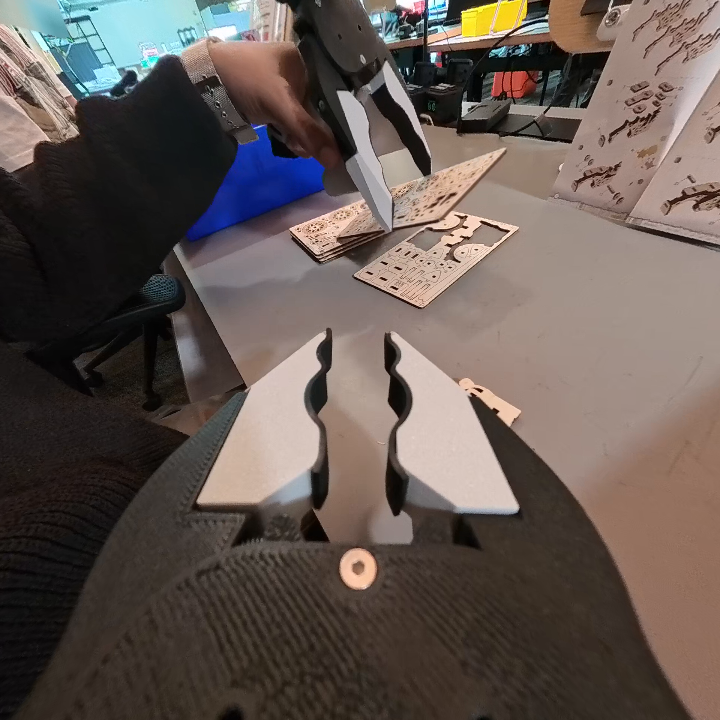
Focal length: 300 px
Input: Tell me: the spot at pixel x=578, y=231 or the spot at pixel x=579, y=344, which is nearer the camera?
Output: The spot at pixel x=579, y=344, it seems.
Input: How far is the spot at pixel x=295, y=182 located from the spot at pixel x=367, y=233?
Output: About 19.8 cm, straight-line.
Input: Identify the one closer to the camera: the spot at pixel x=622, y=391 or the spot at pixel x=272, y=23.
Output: The nearer one is the spot at pixel x=622, y=391.
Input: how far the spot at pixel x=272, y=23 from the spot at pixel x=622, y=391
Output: They're about 136.5 cm apart.
